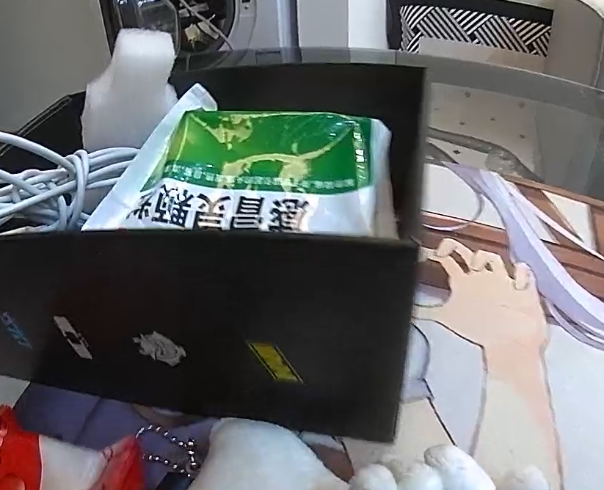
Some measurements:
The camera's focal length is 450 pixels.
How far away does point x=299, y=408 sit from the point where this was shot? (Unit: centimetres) 11.6 cm
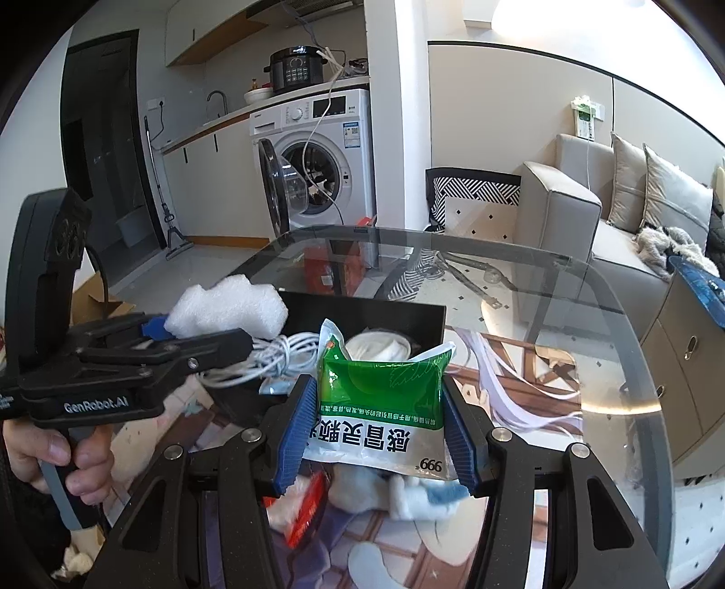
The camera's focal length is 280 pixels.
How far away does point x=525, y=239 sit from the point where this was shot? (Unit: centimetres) 103.1 cm
